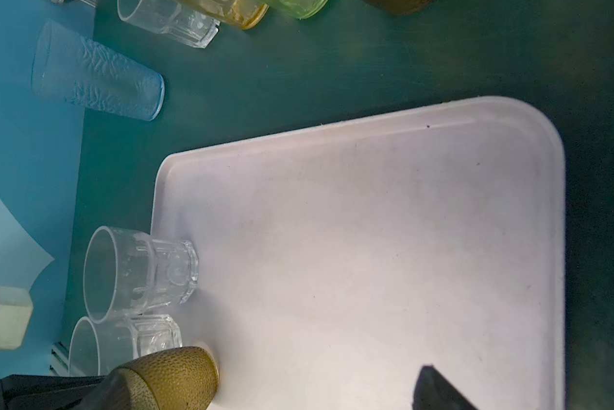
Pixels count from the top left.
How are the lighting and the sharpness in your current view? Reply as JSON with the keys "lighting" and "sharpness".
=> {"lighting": "adequate, a little dim towards the edges", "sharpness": "mostly clear, slightly soft"}
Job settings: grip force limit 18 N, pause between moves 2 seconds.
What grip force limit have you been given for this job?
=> The grip force limit for this job is 18 N.
camera to the tray at 375,261 distance pls
In m, please.
=> 0.214 metres
Measure the sideways offset of the tray at 375,261 from the jaws. In m, please.
=> 0.076 metres to the right
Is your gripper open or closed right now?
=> It's open.
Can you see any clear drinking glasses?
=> Yes, clear glasses are visible.
